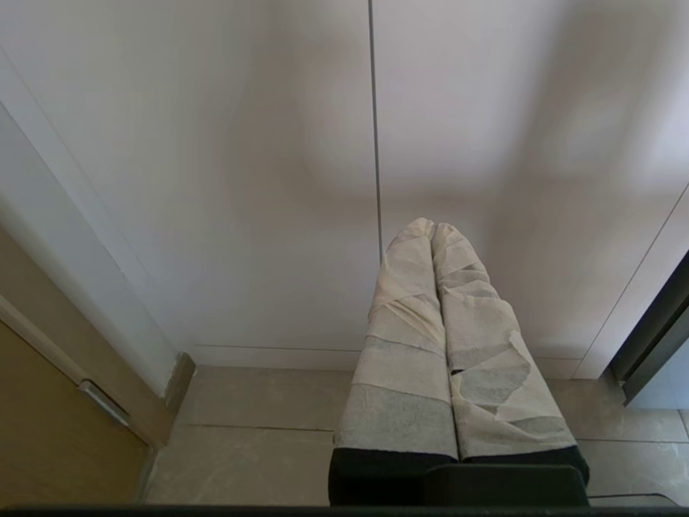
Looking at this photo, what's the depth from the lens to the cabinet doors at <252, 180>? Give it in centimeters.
72.8 centimeters.

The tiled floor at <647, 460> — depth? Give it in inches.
39.0 inches.

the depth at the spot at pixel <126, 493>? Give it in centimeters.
97.0 centimeters.

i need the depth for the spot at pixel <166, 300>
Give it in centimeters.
99.3 centimeters.

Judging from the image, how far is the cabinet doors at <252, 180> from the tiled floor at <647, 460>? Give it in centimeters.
103.3 centimeters.

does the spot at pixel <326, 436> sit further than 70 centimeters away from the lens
Yes.

